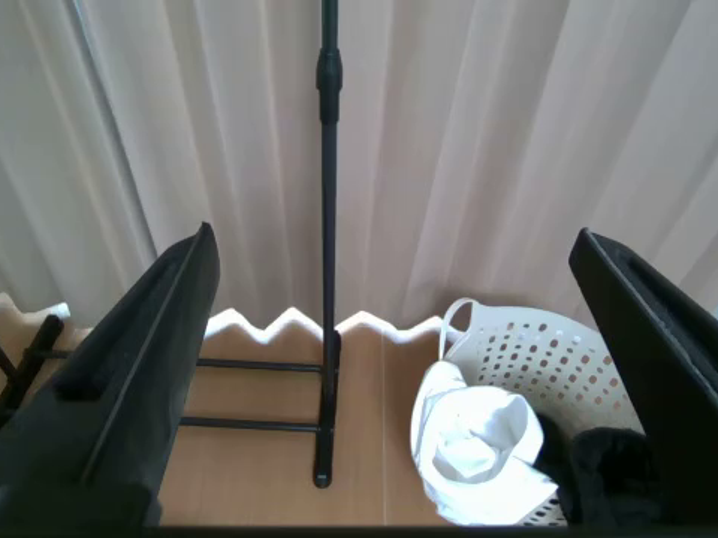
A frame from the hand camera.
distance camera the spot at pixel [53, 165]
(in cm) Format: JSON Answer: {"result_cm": 98.5}
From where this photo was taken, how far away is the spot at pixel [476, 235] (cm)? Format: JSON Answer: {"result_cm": 110.6}
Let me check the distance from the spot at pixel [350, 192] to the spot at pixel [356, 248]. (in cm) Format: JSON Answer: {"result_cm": 18.0}
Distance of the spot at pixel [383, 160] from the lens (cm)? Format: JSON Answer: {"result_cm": 101.9}
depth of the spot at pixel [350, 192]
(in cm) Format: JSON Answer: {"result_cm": 104.4}
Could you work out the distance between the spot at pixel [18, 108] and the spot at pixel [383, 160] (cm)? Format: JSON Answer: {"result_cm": 69.6}
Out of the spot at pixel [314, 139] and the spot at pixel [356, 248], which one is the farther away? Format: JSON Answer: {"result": "spot at pixel [356, 248]"}
